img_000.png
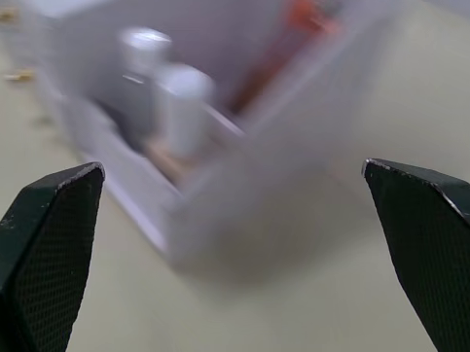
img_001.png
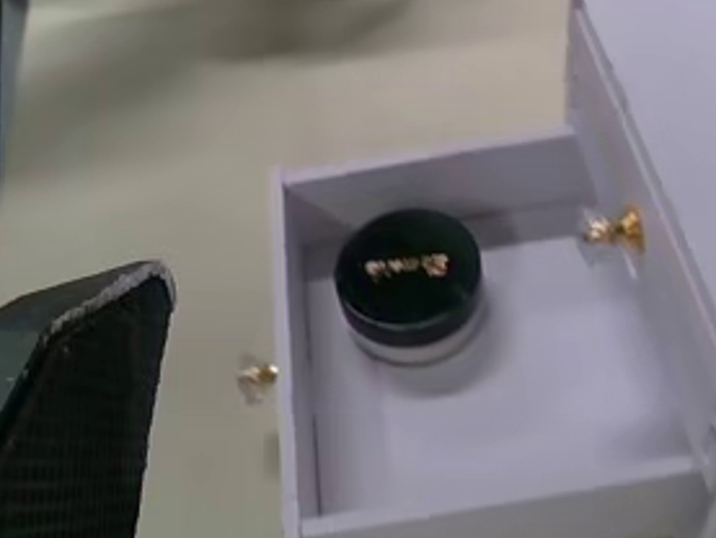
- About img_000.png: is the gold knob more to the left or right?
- Left
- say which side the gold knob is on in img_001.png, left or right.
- Right
